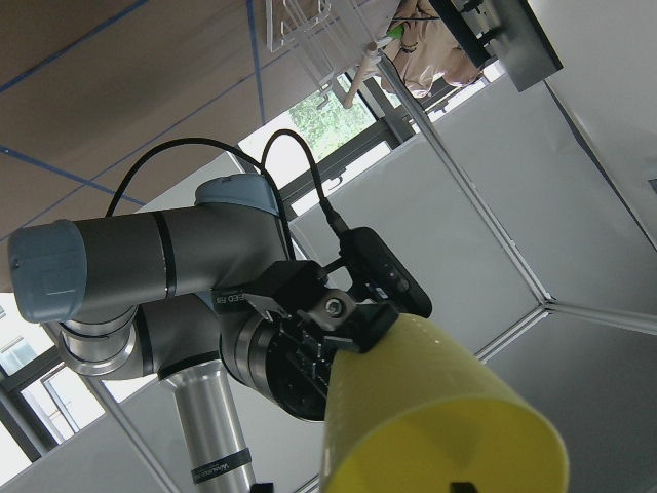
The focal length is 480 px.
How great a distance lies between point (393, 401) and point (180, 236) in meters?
0.278

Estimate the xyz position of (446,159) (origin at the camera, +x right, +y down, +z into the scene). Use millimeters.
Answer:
(339, -260, 1383)

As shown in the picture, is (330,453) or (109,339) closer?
(330,453)

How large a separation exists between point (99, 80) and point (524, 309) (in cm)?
131.8

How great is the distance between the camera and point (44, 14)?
1.465ft

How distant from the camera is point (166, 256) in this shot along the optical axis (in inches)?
14.89

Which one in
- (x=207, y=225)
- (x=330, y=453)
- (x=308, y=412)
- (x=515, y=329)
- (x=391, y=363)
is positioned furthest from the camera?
(x=515, y=329)

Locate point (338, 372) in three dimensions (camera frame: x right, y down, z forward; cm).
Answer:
(0.4, 5.4, 20.9)

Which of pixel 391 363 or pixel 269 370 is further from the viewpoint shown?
pixel 269 370

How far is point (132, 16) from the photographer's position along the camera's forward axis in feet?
1.754

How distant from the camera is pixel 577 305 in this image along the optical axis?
48.97 inches

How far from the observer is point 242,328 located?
40.7 cm

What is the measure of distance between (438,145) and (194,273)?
3.602 feet

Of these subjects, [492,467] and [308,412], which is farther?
[308,412]

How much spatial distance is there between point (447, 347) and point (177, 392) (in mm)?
468

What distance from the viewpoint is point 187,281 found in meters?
0.393

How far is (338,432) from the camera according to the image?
0.530ft

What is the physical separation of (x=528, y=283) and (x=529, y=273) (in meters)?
0.038

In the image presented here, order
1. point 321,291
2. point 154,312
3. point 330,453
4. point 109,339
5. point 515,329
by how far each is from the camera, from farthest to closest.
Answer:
point 515,329 > point 154,312 > point 109,339 > point 321,291 > point 330,453

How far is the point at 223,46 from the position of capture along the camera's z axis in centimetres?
73.7

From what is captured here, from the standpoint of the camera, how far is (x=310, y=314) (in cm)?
24.6

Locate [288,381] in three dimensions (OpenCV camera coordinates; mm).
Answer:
(-30, 98, 352)

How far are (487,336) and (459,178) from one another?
1.612ft
